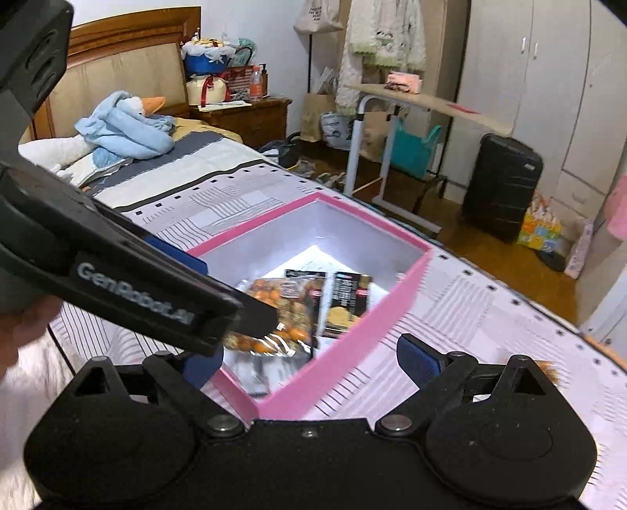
> What is the distance between the camera and the rolling side table located at column 412, row 102 in inches?
31.4
> farther from camera: the point at column 307, row 376 or the point at column 142, row 343?
point at column 142, row 343
> What's the camera depth reading for the point at column 447, row 347 in inches?
14.4
> Along the viewing direction, how far away is the point at column 538, row 381 in inches?
2.6
> Work out how far the point at column 501, row 196 is from the camera's viewpoint. Give it in inches.
49.3
